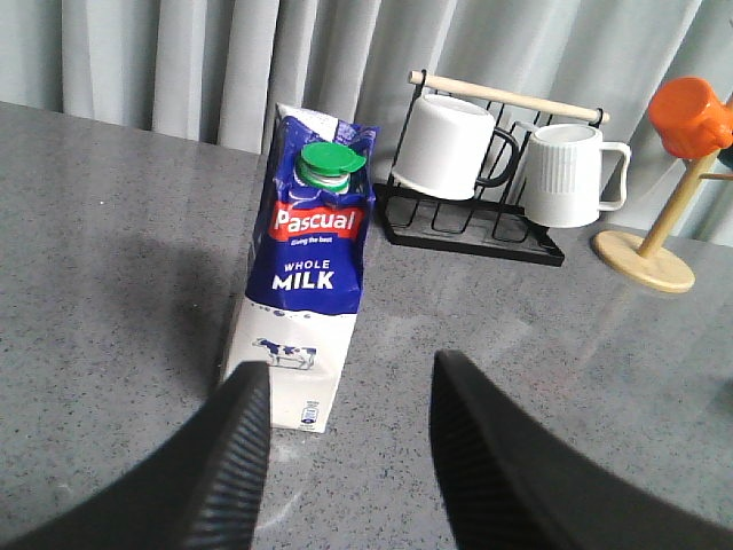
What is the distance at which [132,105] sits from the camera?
2.367 ft

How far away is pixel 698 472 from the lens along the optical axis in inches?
17.73

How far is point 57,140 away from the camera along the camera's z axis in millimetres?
639

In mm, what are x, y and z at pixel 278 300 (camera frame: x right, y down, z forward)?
(-49, 29, 313)

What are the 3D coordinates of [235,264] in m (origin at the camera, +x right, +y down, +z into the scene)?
(-0.123, 0.014, 0.526)

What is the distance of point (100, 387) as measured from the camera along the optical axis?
370mm

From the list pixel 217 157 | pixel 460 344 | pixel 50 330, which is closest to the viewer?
pixel 50 330

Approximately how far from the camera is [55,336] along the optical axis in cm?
39.7

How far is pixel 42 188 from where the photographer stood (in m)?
0.549

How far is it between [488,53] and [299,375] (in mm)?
543

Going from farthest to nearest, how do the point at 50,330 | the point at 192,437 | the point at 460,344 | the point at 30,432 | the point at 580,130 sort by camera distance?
the point at 580,130
the point at 460,344
the point at 50,330
the point at 30,432
the point at 192,437

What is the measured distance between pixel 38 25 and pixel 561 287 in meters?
0.686

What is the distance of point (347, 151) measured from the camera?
1.021 feet

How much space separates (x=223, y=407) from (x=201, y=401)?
1.011 feet

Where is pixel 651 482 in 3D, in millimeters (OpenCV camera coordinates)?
(214, 176, 428)

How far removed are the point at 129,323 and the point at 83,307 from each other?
0.038m

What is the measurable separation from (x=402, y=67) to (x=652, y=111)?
1.015ft

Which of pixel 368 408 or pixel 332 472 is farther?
pixel 368 408

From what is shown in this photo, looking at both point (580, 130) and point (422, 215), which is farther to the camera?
point (422, 215)

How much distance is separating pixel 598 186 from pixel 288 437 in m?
0.451

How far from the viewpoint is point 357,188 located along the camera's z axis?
1.008ft

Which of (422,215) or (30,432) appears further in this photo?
(422,215)

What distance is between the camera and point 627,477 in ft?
1.403
